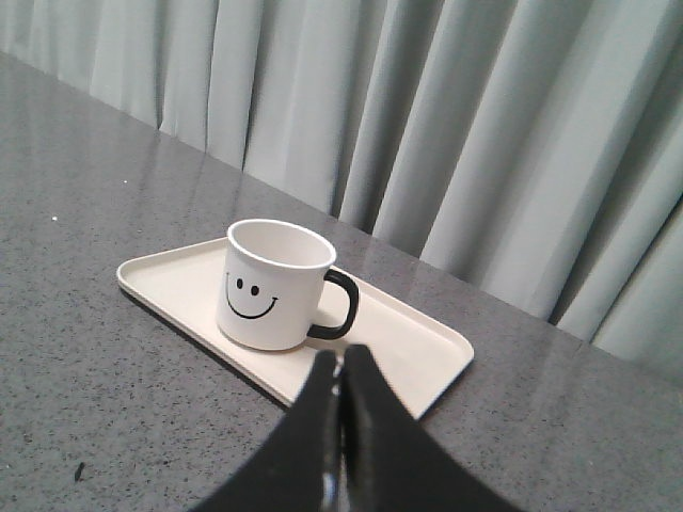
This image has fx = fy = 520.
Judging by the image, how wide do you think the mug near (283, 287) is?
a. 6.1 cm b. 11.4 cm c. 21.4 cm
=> b.
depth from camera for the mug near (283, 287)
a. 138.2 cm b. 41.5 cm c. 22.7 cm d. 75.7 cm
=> b.
